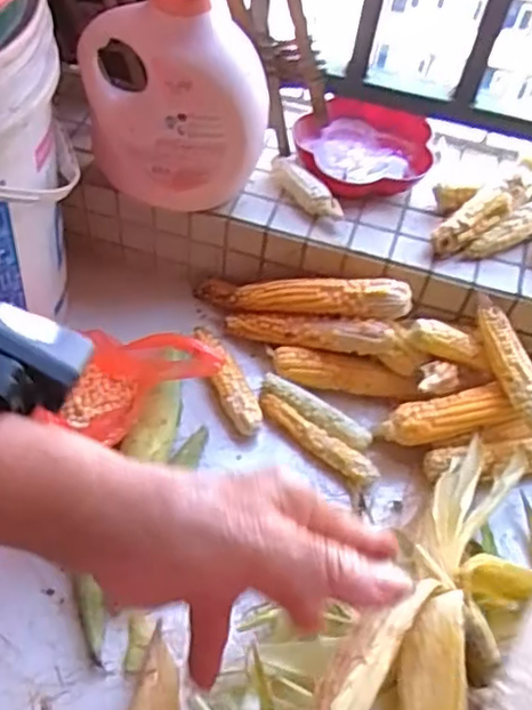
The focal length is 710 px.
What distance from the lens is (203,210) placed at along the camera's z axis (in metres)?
0.883

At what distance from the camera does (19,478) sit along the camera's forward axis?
246 mm

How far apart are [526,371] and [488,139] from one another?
0.359 m

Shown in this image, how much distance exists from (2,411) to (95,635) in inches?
18.74

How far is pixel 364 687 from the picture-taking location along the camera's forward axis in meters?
0.548

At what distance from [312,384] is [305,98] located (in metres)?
0.413

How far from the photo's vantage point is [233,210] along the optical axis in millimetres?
908

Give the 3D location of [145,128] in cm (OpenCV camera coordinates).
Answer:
(-14.0, -25.3, 80.4)

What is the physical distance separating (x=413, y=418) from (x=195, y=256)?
1.150 feet

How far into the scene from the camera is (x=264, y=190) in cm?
92.7

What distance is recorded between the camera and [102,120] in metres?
0.836

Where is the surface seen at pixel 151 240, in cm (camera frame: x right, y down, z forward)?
(-15.8, -15.1, 94.6)

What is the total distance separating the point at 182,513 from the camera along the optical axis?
25.0cm

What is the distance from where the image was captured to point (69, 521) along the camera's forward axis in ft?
0.825

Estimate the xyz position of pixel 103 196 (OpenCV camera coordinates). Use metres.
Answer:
(-0.214, -0.202, 0.909)

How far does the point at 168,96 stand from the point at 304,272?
0.883 feet

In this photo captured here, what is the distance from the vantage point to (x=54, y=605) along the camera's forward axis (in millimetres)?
697

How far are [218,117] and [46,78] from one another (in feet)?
0.636
